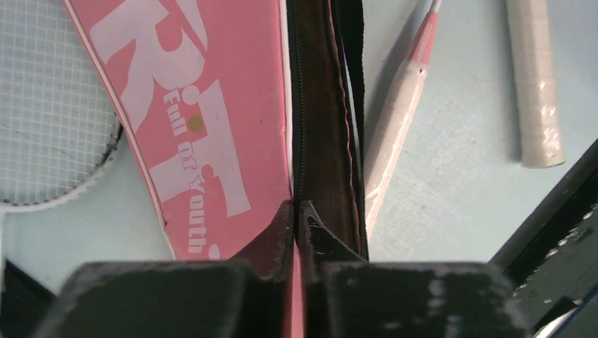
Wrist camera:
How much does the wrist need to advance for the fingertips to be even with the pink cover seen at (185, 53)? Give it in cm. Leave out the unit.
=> 11.0
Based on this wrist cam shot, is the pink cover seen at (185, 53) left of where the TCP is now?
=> yes
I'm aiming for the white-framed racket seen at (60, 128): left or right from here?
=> left
